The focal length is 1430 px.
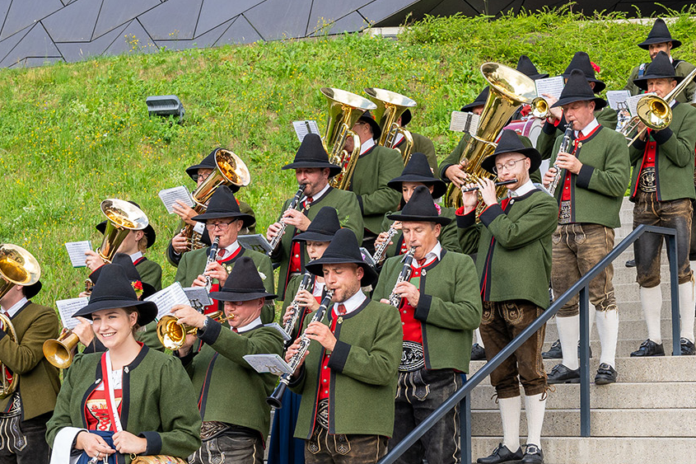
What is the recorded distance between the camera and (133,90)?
18218 millimetres

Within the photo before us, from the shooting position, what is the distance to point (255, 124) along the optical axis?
16502 millimetres

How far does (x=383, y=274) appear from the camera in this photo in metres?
8.00

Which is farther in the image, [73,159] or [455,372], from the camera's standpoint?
[73,159]

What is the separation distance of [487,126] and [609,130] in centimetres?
78

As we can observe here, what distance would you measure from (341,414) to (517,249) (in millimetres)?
1938

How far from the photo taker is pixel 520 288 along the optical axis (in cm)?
838

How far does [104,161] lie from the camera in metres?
15.9

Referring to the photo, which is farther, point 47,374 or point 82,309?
point 47,374

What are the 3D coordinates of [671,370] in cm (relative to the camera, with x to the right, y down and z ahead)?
(201, 86, 887)

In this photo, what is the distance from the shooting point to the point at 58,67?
19.8 meters

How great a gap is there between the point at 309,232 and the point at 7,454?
2.29m

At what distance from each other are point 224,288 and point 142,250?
1.54 metres

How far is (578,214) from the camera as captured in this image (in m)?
9.13

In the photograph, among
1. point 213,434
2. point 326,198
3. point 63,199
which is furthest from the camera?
point 63,199

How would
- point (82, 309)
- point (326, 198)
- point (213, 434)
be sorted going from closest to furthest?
point (82, 309) → point (213, 434) → point (326, 198)

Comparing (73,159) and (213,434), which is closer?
(213,434)

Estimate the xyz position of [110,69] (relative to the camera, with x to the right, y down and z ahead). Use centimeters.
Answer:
(-320, -218, 1933)

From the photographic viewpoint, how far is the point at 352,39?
65.1ft

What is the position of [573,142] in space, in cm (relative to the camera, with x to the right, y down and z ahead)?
(147, -58, 938)

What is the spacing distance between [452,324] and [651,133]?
278cm

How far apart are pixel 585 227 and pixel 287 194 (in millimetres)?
5203

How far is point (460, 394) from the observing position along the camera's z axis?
717cm
